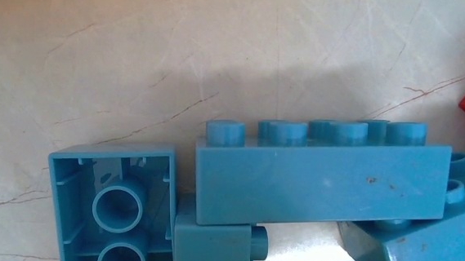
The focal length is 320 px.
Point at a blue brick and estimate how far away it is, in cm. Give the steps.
Location: (368, 171)
Edges: (196, 172), (447, 172)
Size in pixels = 447 − 196 = 251 px
True size ≈ 6.2 cm
Depth = focal length × true size ÷ size in pixels = 320 × 6.2 ÷ 251 = 7.9 cm
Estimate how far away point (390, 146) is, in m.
0.077
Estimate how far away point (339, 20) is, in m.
0.101
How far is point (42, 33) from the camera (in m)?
0.096
